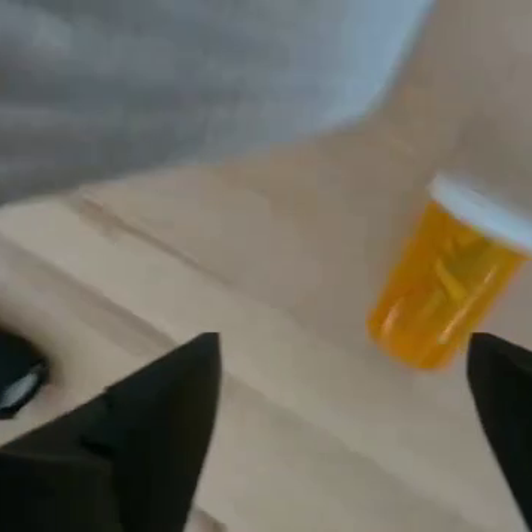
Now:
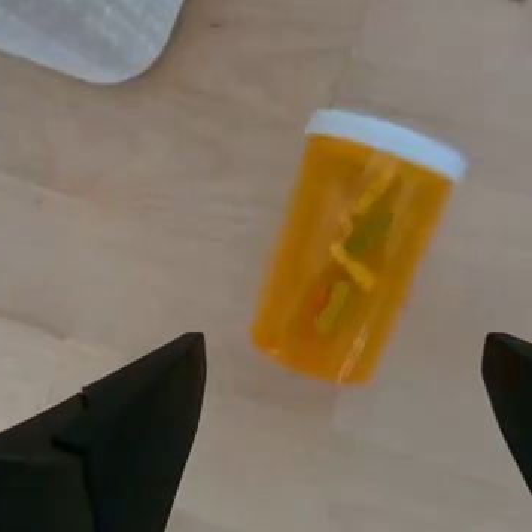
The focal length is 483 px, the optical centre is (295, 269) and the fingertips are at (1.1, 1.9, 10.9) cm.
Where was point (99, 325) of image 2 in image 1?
[259, 285]
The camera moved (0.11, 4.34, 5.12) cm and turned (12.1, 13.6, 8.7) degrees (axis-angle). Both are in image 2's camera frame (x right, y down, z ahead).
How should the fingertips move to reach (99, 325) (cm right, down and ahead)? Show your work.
Match in image 1: (259, 285)
Lens distortion: small
Without the rotation = (259, 285) rotated by (-12.1, -13.6, -8.7) degrees = (148, 408)
Parallax in y = 408 - 325 = 83 px
Pixels from centre = 408 - 269 = 139 px
Depth = (focal length · move down - pixels from centre · move ahead) / parallax = (483 · 4.34 - 139 · 5.12) / 83 = (2096.22 - 711.68) / 83 = 1384.54 / 83 = 16.7 cm
Right of the camera = (x - centre x) · depth / focal length = (99 - 295) · 16.7 / 483 = -6.8 cm
Down from the camera = (y - centre y) · depth / focal length = (325 - 269) · 16.7 / 483 = 1.9 cm
From the fingertips = (right, down, depth) - fingertips = (-6.8, 1.9, 16.7) - (1.1, 1.9, 10.9) = (-7.9, 0.0, 5.8) cm
Between the fingers? no
